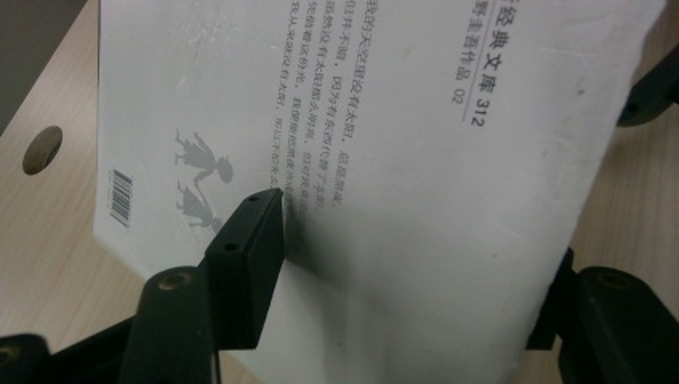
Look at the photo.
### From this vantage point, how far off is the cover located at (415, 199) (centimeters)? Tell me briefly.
About 8.2 centimetres from the camera.

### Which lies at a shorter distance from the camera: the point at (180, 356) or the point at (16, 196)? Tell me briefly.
Going with the point at (180, 356).

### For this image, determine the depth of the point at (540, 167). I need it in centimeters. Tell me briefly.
That's 6.7 centimetres.

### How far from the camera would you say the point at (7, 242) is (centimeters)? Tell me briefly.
I'd estimate 27.9 centimetres.

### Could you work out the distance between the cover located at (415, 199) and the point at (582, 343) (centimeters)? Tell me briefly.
Looks like 4.2 centimetres.

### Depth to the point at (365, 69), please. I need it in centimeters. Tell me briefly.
8.6 centimetres or so.

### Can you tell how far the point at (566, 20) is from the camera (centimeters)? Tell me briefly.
Looks like 6.4 centimetres.

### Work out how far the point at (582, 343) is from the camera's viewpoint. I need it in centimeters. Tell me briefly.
It's roughly 6.4 centimetres from the lens.

